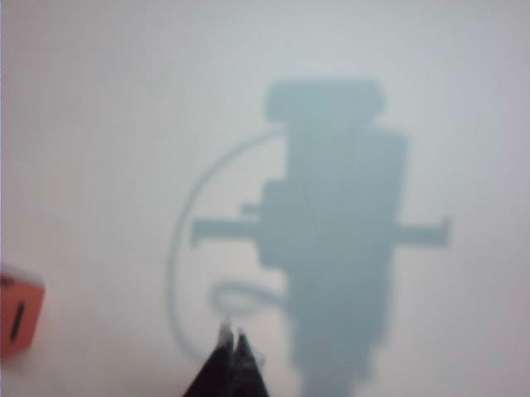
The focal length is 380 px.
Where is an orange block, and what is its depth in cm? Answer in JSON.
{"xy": [21, 289], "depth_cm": 29.6}
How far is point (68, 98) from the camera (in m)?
0.321
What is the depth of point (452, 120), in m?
0.283
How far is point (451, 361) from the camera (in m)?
0.280
